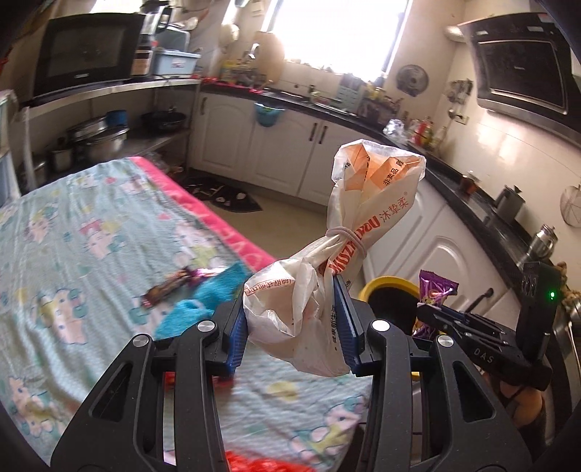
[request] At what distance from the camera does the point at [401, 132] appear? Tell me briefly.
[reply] About 1284mm from the camera.
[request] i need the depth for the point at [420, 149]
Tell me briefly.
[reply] Maybe 935mm.
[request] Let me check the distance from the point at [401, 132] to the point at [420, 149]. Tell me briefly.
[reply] I get 449mm.
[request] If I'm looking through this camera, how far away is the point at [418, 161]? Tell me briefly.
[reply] 137mm from the camera.
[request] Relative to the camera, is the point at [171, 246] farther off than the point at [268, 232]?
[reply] no
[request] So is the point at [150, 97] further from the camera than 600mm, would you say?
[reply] yes
